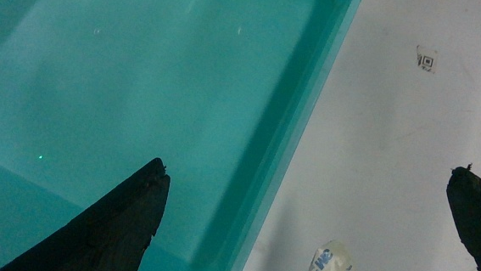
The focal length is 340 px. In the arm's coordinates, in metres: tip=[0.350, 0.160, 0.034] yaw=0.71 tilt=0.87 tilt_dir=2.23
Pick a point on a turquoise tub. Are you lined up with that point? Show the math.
Turquoise tub: at (176, 14)
Going straight down, the gripper lands at: (280, 194)
Error right in the image ~ -0.083 m
Error up in the image ~ 0.132 m
Image right, in the arm's axes = (cos(yaw), sin(yaw)) = (cos(0.71), sin(0.71)) = (0.758, 0.652)
Image up, in the arm's axes = (-sin(yaw), cos(yaw)) = (-0.652, 0.758)
Move = error right * image right + error up * image up = -0.083 * (0.758, 0.652) + 0.132 * (-0.652, 0.758) = (-0.149, 0.046) m
New position = tip + move = (0.350, 0.160) + (-0.149, 0.046) = (0.201, 0.206) m
Length of the move = sqrt((-0.149)**2 + 0.046**2) = 0.156 m
Lined up (within 0.02 m)? 0.156 >= 0.02, so no
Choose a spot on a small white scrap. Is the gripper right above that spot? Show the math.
Small white scrap: at (331, 264)
Going straight down, the gripper lands at: (280, 194)
Error right in the image ~ 0.034 m
Error up in the image ~ -0.042 m
Image right, in the arm's axes = (cos(yaw), sin(yaw)) = (cos(0.71), sin(0.71)) = (0.758, 0.652)
Image up, in the arm's axes = (-sin(yaw), cos(yaw)) = (-0.652, 0.758)
Move = error right * image right + error up * image up = 0.034 * (0.758, 0.652) + (-0.042) * (-0.652, 0.758) = (0.053, -0.010) m
New position = tip + move = (0.350, 0.160) + (0.053, -0.010) = (0.403, 0.150) m
Length of the move = sqrt(0.053**2 + (-0.010)**2) = 0.054 m
Lined up (within 0.02 m)? 0.054 >= 0.02, so no
